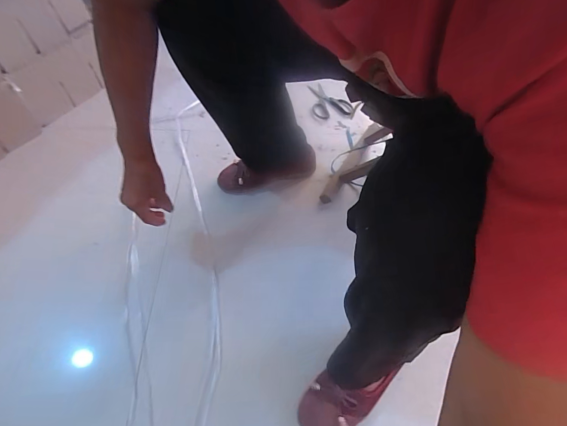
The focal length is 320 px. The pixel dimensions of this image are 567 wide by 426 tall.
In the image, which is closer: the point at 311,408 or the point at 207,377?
the point at 311,408

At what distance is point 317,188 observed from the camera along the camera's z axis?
776 mm

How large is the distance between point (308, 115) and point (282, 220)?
0.367 m

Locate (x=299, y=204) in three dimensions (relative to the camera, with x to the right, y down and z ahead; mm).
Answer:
(40, -21, 753)

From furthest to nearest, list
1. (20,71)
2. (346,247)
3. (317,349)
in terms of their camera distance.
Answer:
(20,71)
(346,247)
(317,349)

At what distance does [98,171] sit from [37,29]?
0.338 m

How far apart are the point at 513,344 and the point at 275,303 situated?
519 millimetres

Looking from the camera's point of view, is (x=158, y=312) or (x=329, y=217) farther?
(x=329, y=217)

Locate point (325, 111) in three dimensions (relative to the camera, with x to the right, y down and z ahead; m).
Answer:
(0.127, -0.299, 0.939)

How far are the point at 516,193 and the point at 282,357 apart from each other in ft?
1.738

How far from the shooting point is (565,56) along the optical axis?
10.1 cm

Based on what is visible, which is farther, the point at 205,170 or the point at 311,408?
the point at 205,170

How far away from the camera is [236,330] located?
58.9 centimetres

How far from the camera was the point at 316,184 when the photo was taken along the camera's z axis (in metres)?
0.782

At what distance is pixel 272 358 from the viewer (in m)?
0.580

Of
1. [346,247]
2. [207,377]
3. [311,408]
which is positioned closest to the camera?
[311,408]

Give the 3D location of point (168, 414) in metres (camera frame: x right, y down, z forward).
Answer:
(-0.173, 0.307, 0.511)

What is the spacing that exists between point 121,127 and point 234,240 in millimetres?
291

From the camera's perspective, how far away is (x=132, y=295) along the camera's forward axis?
1.995 feet

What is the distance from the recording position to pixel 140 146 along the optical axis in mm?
500

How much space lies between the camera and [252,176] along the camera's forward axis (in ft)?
2.364

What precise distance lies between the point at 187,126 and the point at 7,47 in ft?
1.254

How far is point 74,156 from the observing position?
0.885 m
